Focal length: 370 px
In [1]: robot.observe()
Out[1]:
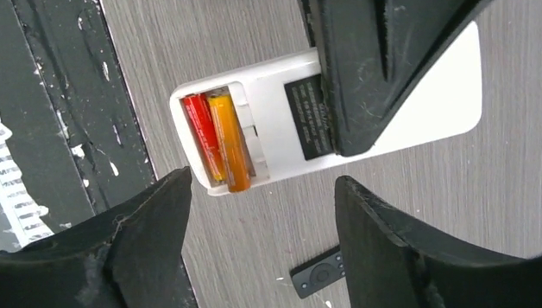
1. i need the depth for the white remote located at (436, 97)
15.8 centimeters
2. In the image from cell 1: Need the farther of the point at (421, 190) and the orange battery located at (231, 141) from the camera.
The point at (421, 190)
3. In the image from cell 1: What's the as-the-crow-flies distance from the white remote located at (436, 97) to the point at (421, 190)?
34.2 centimeters
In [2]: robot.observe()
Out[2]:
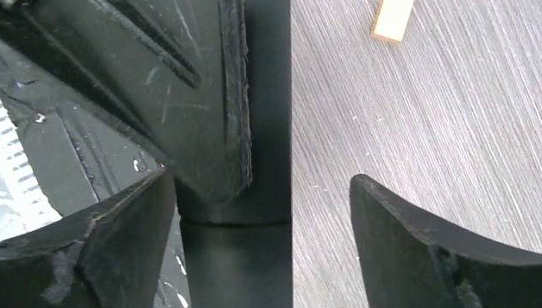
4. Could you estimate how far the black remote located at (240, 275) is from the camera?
13.1 centimeters
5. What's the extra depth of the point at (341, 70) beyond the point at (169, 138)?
22.6 centimeters
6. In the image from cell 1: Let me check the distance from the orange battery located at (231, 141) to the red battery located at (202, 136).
1.3 centimeters
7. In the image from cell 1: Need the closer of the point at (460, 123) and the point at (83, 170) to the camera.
The point at (460, 123)
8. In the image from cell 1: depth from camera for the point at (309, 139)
16.4 centimeters
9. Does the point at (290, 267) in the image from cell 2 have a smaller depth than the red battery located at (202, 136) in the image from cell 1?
Yes
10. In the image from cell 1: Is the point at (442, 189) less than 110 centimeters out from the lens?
Yes
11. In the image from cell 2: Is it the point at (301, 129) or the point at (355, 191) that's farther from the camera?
The point at (301, 129)
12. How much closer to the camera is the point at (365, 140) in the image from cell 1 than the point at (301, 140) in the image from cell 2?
17.7 centimeters
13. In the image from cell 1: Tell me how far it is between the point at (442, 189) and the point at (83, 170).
41.8 centimeters
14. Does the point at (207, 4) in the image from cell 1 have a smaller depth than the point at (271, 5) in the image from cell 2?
No
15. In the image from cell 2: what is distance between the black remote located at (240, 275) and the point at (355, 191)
5.1 centimeters
